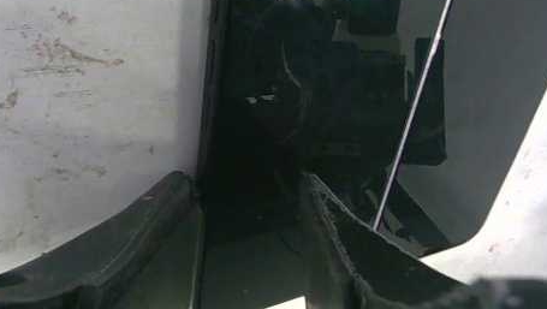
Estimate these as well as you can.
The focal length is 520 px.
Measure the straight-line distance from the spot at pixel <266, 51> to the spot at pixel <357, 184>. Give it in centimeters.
Just about 6.7 centimeters.
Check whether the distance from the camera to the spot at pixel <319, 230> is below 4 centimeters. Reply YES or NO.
NO
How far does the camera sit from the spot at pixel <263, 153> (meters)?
Looks like 0.149 meters.
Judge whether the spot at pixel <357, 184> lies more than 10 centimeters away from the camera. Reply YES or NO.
YES
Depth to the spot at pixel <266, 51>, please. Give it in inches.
The camera is 5.1 inches from the spot at pixel <266, 51>.
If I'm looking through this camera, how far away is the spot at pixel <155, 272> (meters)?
About 0.099 meters from the camera.
